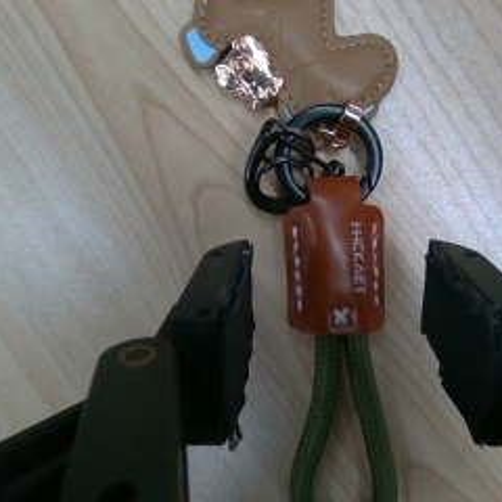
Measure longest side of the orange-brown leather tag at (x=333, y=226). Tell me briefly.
The estimated length of the orange-brown leather tag at (x=333, y=226) is 0.039m.

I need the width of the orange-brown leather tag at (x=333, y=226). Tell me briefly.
Measured across, the orange-brown leather tag at (x=333, y=226) comes to 0.024m.

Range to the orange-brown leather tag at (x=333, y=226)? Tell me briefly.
The orange-brown leather tag at (x=333, y=226) lies at roughly 0.113m from the camera.

